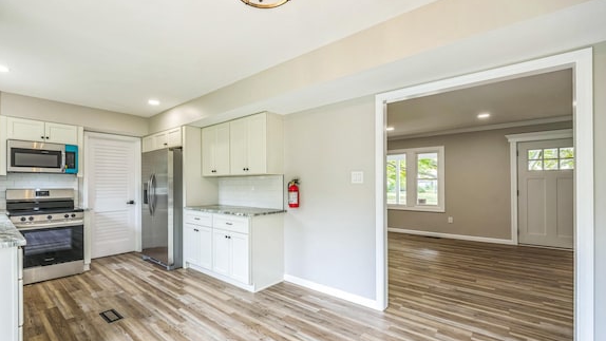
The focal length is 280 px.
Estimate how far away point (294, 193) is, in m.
3.475
